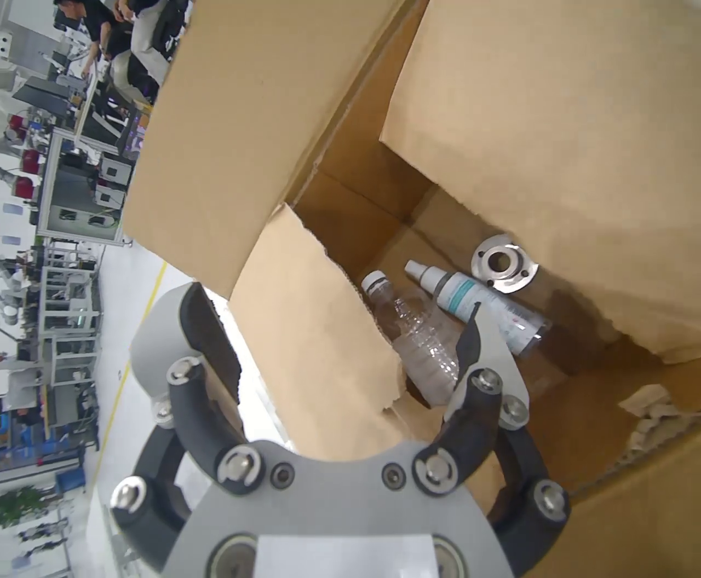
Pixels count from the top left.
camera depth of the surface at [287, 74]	7.0 inches
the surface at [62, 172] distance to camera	96.0 inches
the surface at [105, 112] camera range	81.2 inches
